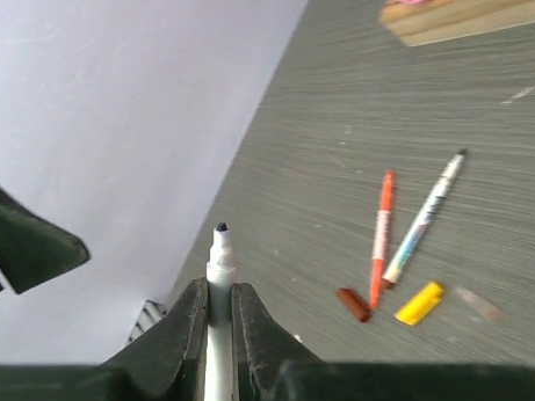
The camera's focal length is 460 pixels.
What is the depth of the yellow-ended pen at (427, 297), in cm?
34.9
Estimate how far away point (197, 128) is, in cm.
76.6
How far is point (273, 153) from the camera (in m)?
0.645
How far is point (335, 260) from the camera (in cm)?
46.6
